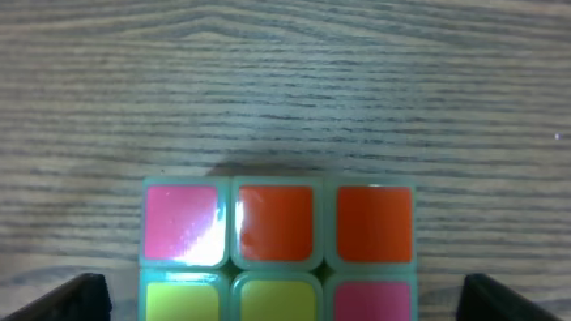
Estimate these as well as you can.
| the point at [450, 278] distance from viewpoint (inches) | 5.5 |
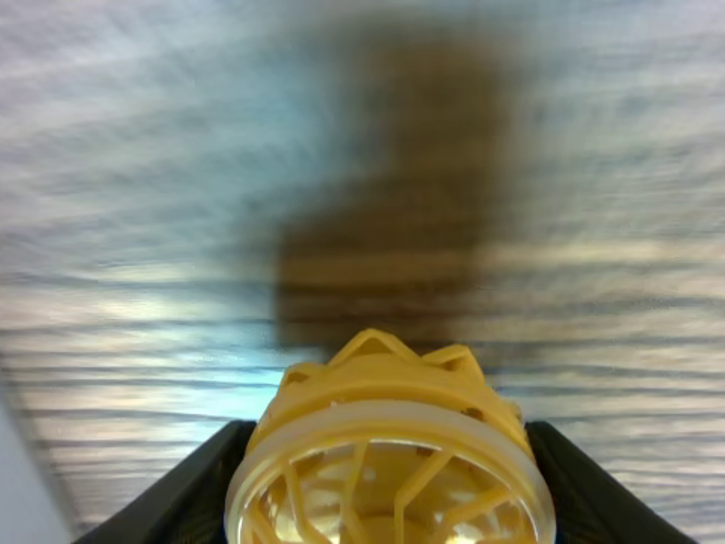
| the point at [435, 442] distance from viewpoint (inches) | 2.7 |
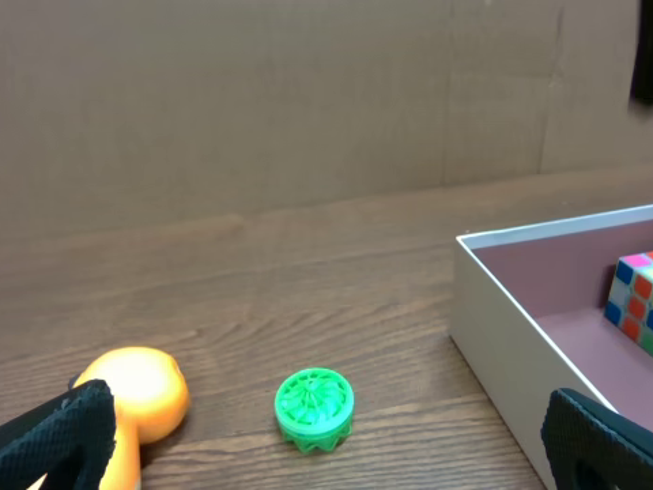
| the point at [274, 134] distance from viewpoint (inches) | 21.9 |
